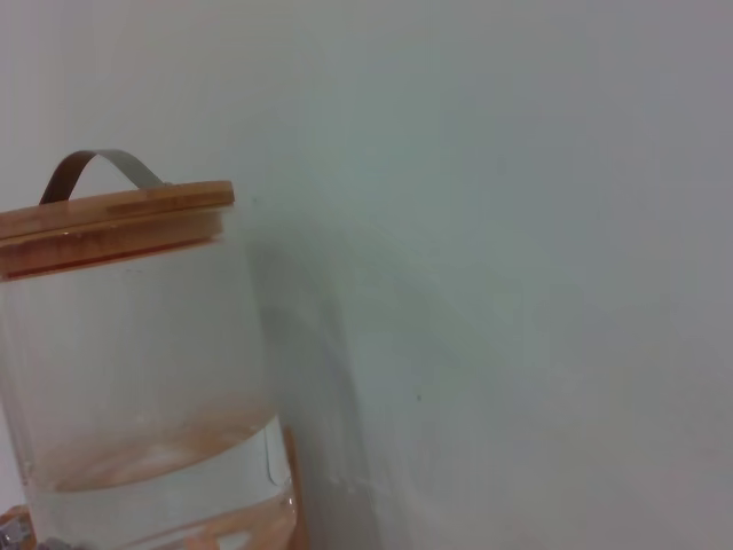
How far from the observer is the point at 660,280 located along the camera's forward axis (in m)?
0.367

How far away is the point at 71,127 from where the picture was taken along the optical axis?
1.937ft

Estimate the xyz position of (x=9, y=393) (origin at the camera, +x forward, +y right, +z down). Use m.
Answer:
(0.379, -0.198, 0.062)

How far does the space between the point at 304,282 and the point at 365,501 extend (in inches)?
6.55

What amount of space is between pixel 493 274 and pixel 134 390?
0.212 m

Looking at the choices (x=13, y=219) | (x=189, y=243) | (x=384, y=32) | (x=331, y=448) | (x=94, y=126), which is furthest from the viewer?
(x=94, y=126)

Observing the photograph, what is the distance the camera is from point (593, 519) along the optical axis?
16.36 inches

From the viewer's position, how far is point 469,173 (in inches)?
16.10

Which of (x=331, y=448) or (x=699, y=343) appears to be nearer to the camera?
(x=699, y=343)

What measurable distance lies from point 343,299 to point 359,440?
104mm

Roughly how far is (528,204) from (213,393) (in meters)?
0.207

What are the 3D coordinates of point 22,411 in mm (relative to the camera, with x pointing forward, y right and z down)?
(376, -189, 72)

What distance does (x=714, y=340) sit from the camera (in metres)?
0.361

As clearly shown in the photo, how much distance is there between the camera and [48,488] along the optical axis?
0.371 m

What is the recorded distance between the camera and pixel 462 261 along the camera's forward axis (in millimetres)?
424

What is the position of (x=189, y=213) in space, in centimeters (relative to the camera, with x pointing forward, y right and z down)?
(37.2, -9.9, -3.5)

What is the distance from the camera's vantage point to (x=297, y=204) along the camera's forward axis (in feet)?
1.576

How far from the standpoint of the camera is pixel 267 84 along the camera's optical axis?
47.2cm

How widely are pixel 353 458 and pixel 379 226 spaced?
17.6 cm

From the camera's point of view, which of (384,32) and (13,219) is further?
(384,32)

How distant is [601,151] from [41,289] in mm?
299

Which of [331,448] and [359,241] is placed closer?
[359,241]

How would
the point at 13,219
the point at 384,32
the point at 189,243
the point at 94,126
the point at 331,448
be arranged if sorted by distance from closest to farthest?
the point at 13,219 < the point at 189,243 < the point at 384,32 < the point at 331,448 < the point at 94,126
